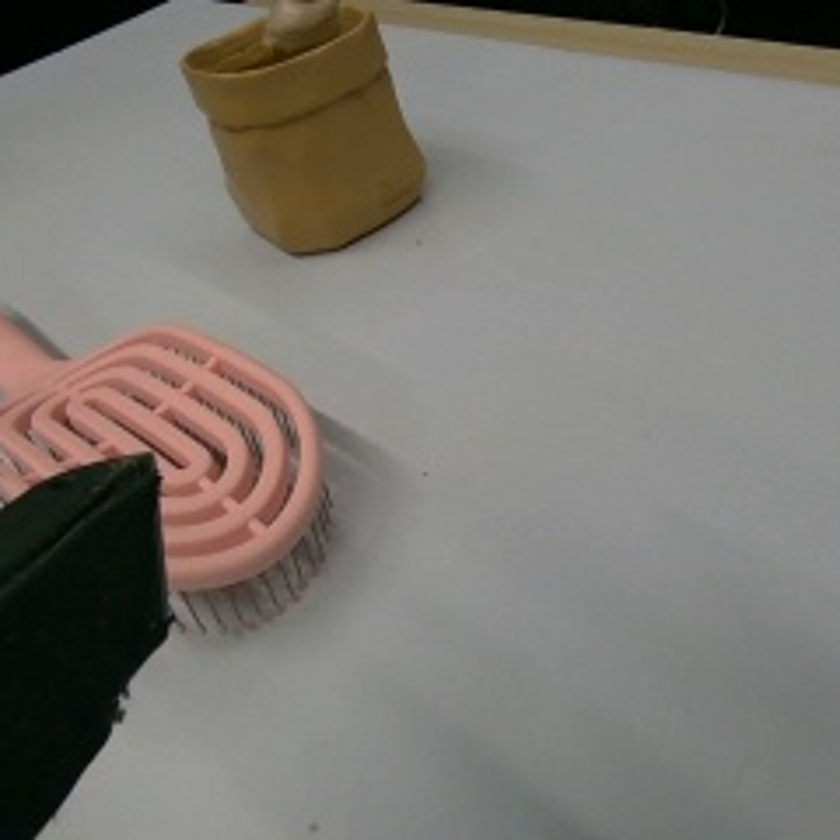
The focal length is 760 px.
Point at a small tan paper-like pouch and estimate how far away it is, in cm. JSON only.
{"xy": [309, 145], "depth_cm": 28.8}
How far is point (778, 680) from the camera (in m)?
0.166
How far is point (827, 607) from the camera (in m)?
0.176
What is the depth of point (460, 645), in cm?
18.5
